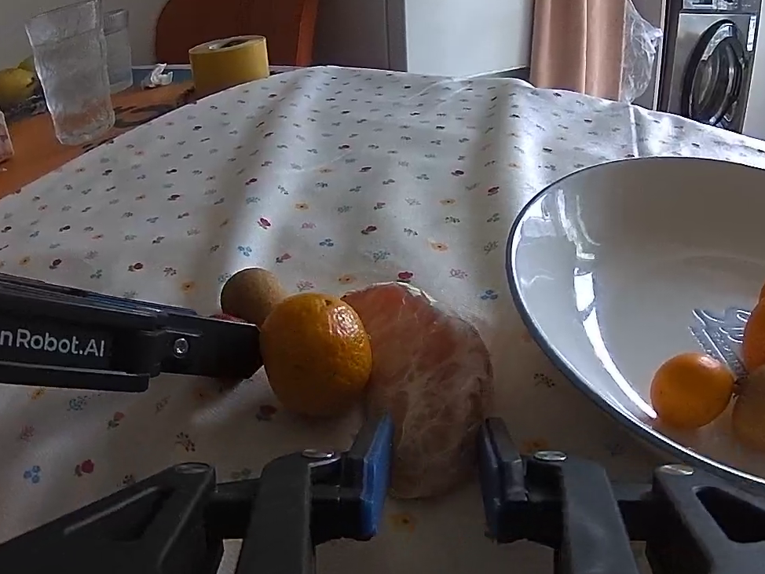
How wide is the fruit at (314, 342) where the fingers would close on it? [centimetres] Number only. 3.4
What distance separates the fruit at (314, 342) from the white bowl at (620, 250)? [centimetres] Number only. 14.2
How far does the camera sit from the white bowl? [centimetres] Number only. 24.7
